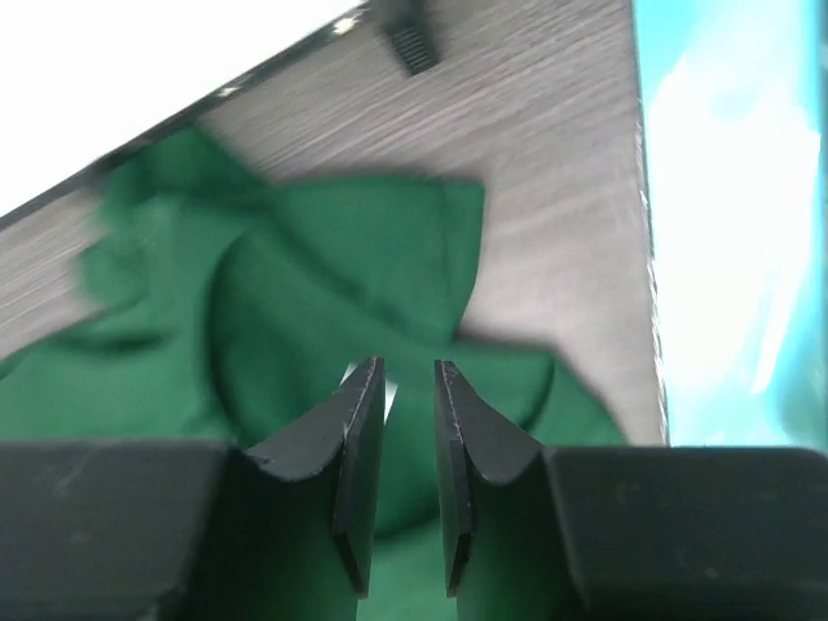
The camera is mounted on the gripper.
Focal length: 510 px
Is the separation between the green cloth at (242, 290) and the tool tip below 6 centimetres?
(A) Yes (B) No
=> B
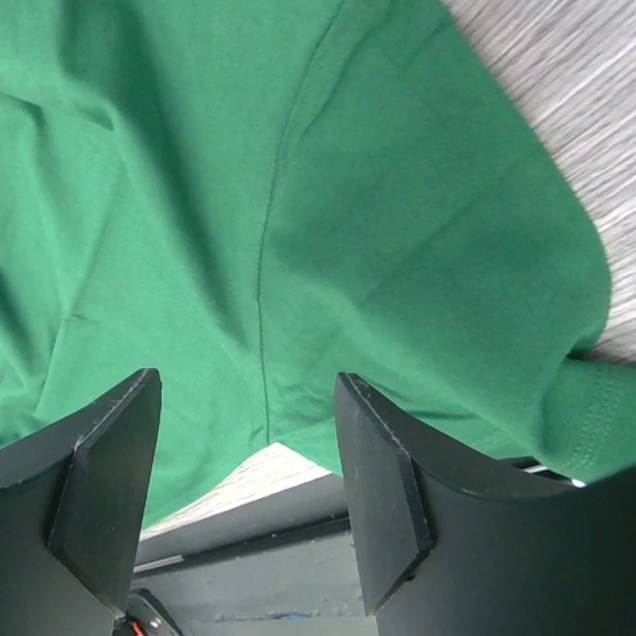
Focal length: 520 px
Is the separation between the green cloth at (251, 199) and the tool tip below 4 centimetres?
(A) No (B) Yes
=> A
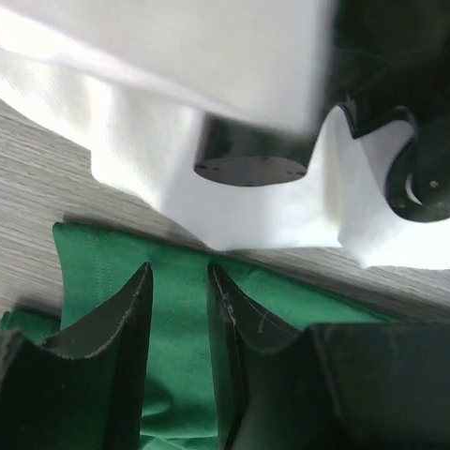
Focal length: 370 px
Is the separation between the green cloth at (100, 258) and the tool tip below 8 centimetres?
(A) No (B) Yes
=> B
